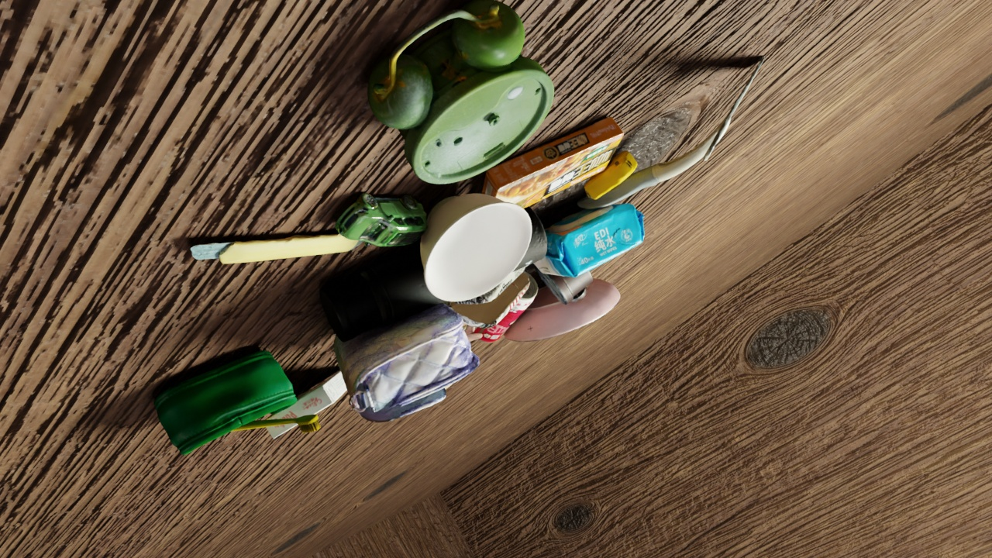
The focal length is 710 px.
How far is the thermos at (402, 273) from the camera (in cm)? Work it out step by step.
Edge pixels: (323, 312), (545, 244)
Physical size across the line of sight ≈ 25.0 cm
Apparent size = √((545 - 323)² + (312 - 244)²) = 232 px
Depth = focal length · physical size / apparent size = 710 · 25.0 / 232 = 76.5 cm
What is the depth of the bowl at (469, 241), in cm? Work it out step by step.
Edge pixels: (419, 243), (530, 243)
Physical size across the line of sight ≈ 10.7 cm
Apparent size = 530 - 419 = 111 px
Depth = focal length · physical size / apparent size = 710 · 10.7 / 111 = 68.4 cm
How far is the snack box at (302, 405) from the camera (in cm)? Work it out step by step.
Edge pixels: (267, 432), (344, 382)
Physical size across the line of sight ≈ 11.6 cm
Apparent size = √((344 - 267)² + (432 - 382)²) = 92 px
Depth = focal length · physical size / apparent size = 710 · 11.6 / 92 = 89.5 cm
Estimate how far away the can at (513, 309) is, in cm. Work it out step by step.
Edge pixels: (534, 280), (474, 341)
Physical size across the line of sight ≈ 12.7 cm
Apparent size = √((534 - 474)² + (341 - 280)²) = 86 px
Depth = focal length · physical size / apparent size = 710 · 12.7 / 86 = 104.8 cm
